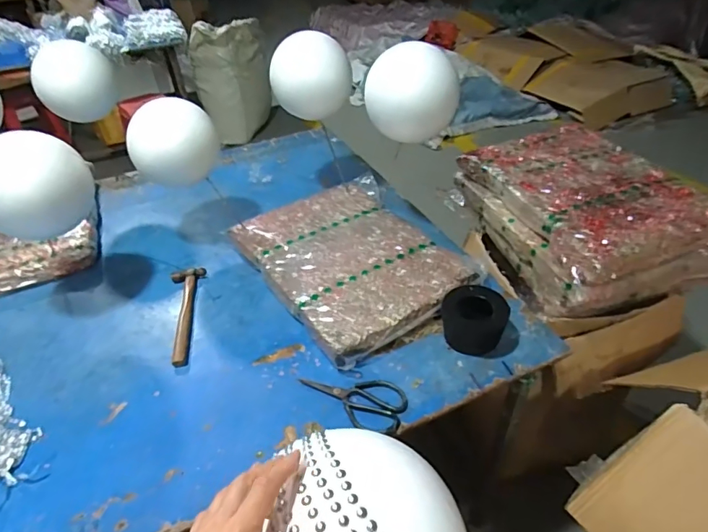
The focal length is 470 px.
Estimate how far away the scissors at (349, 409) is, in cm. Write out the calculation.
Edges: (299, 380), (408, 405)
Real size parallel to the image plane ≈ 18.3 cm
Size in the image = √((408 − 299)² + (405 − 380)²) = 112 px
Depth = focal length × real size ÷ size in the image = 470 × 18.3 ÷ 112 = 76.8 cm
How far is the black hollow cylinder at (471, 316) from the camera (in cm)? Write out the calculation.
Edges: (475, 284), (475, 356)
Real size parallel to the image plane ≈ 13.1 cm
Size in the image = 356 − 284 = 72 px
Depth = focal length × real size ÷ size in the image = 470 × 13.1 ÷ 72 = 85.5 cm
